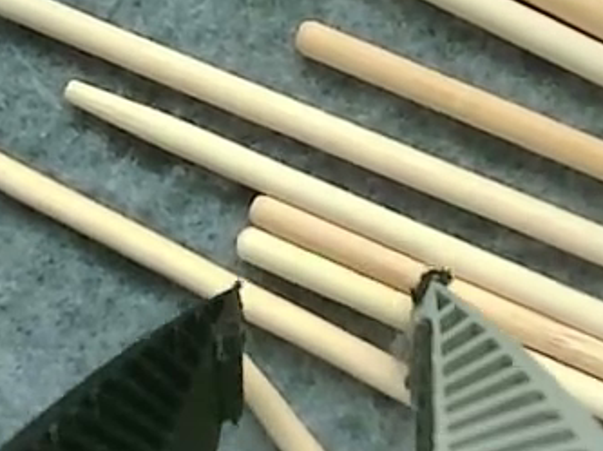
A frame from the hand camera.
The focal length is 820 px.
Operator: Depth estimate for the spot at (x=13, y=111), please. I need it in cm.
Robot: around 13.8 cm
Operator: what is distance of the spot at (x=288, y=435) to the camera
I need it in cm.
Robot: around 13.5 cm
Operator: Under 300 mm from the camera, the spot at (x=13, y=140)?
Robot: yes
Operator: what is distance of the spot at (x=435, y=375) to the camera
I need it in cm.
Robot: around 10.5 cm
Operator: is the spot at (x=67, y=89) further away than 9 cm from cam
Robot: yes
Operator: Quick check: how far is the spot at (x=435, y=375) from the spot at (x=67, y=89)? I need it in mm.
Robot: around 76 mm
